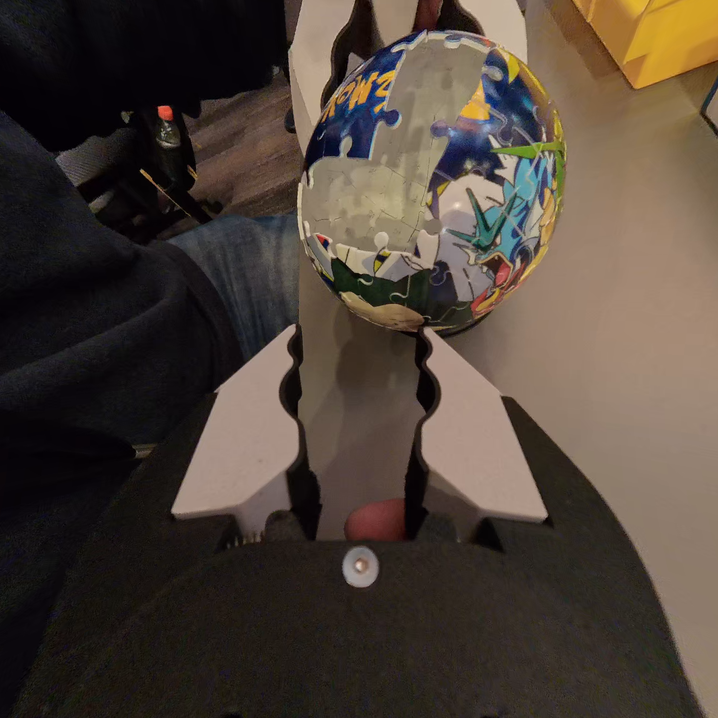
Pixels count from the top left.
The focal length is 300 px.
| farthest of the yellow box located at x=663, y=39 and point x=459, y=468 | the yellow box located at x=663, y=39 |
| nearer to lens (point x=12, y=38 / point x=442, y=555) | point x=442, y=555 |
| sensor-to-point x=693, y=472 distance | 14.2 cm |
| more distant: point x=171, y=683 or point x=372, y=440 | point x=372, y=440 |
